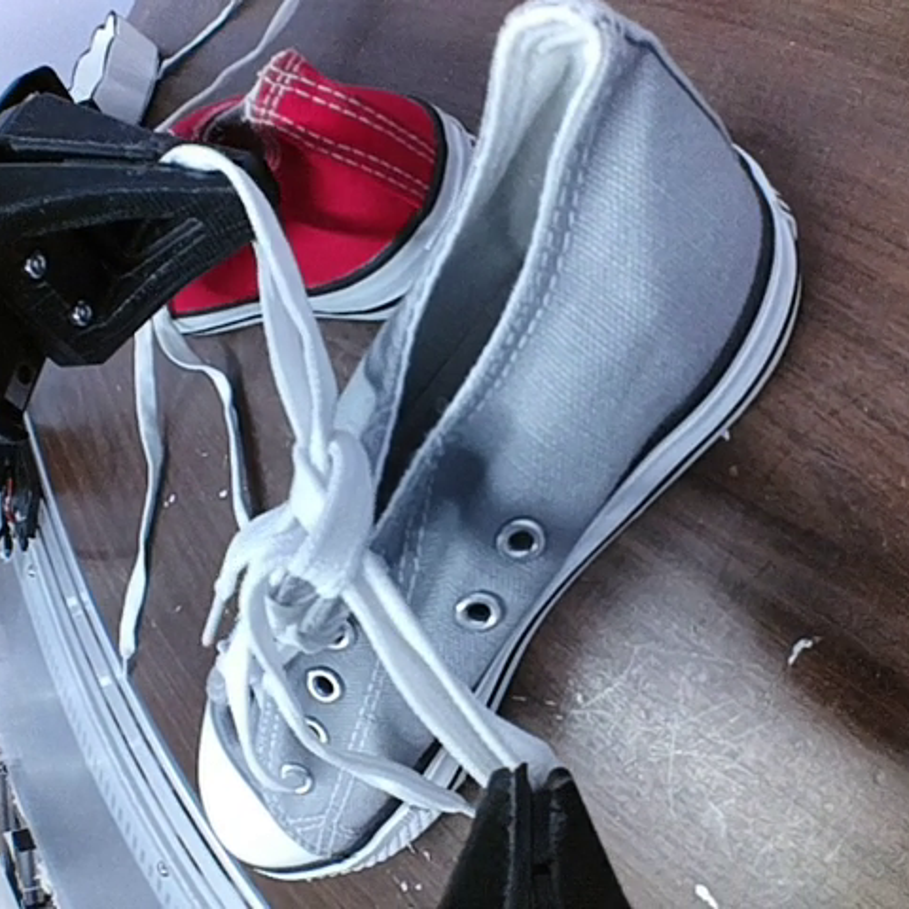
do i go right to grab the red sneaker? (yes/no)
No
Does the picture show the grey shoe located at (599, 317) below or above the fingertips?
Above
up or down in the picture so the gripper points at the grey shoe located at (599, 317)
up
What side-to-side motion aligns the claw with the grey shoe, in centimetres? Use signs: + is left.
-1
